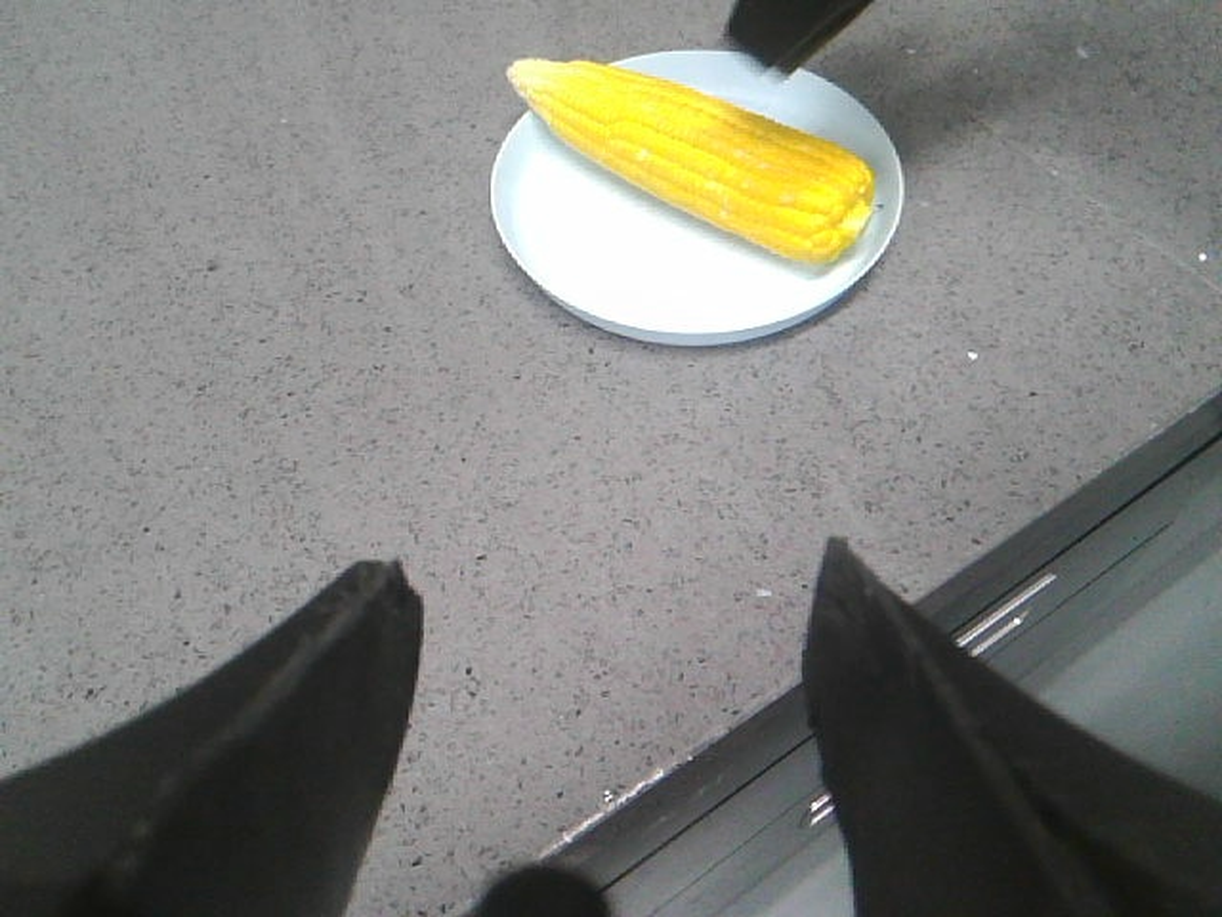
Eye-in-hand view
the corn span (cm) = 17.5
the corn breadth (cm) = 4.7
